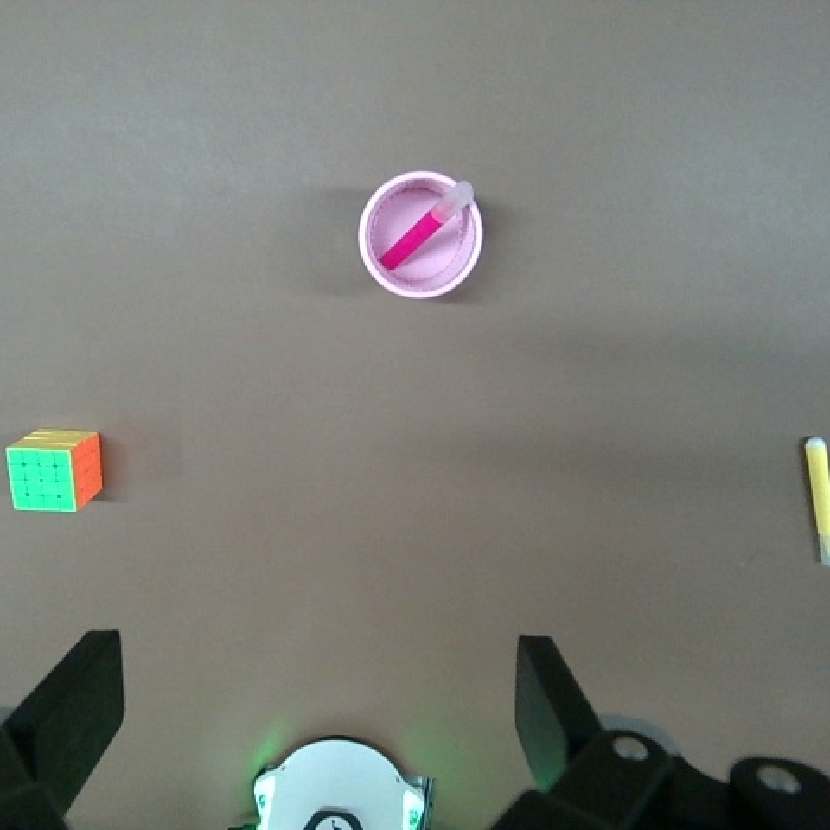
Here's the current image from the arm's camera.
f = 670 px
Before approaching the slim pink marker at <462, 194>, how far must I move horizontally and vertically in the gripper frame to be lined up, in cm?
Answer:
8 centimetres to the right, 19 centimetres up
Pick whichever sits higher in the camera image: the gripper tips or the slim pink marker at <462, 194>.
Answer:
the slim pink marker at <462, 194>
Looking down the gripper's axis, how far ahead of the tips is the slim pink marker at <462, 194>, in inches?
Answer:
13 inches
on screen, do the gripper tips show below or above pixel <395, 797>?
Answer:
above
